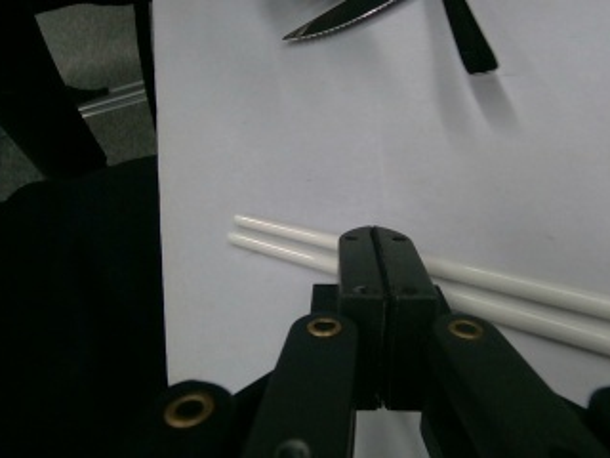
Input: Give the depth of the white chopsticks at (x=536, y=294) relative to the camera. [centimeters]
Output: 11.0 cm
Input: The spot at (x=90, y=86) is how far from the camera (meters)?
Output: 1.235 m
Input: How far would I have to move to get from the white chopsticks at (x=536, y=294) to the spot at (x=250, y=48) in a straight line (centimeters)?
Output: 15.0 cm
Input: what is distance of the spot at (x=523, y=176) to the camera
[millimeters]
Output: 127 mm
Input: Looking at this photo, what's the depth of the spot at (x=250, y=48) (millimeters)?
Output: 183 mm
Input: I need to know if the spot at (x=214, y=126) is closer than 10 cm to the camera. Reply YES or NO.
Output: NO
